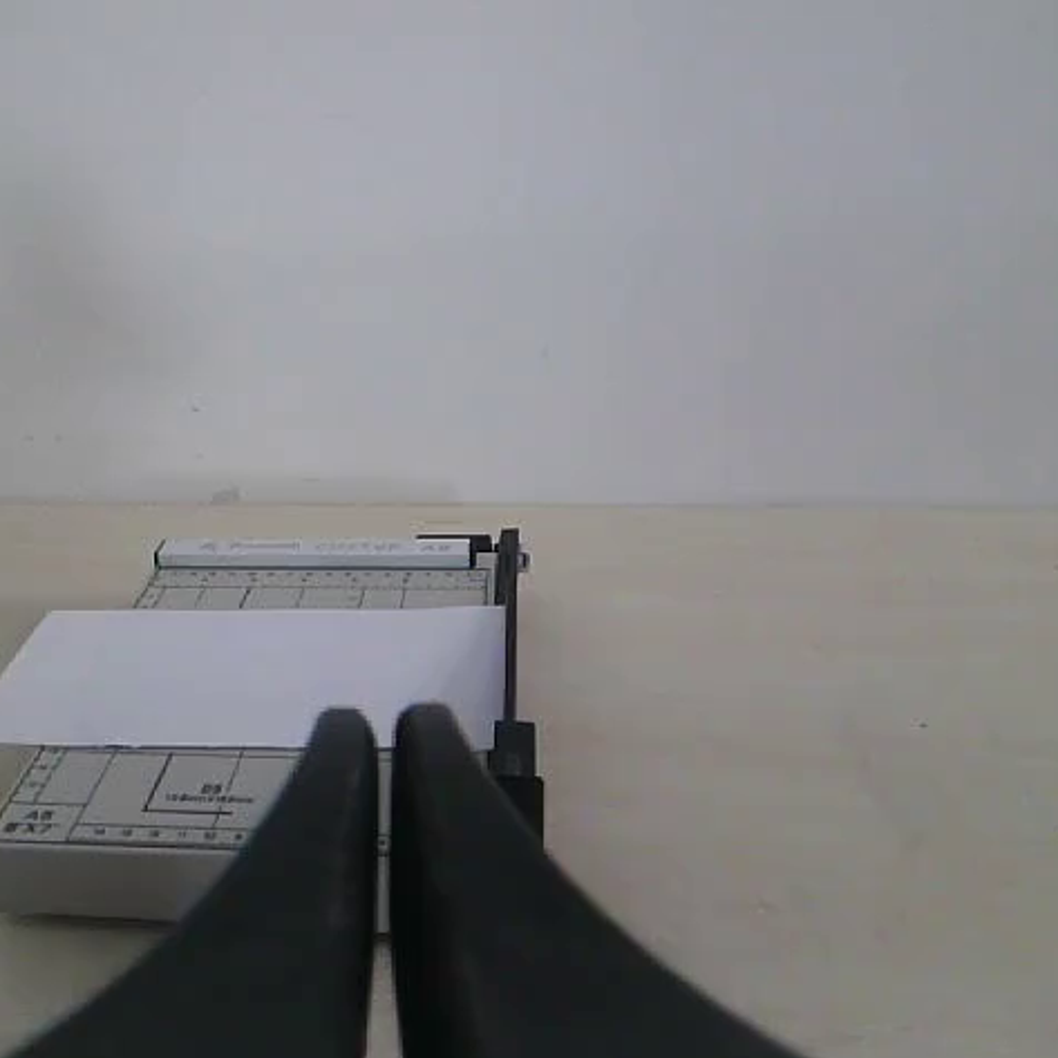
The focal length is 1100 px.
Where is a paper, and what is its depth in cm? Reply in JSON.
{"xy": [95, 676], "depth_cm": 48.0}
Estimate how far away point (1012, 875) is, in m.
0.40
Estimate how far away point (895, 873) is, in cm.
39.9
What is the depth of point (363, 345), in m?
0.67
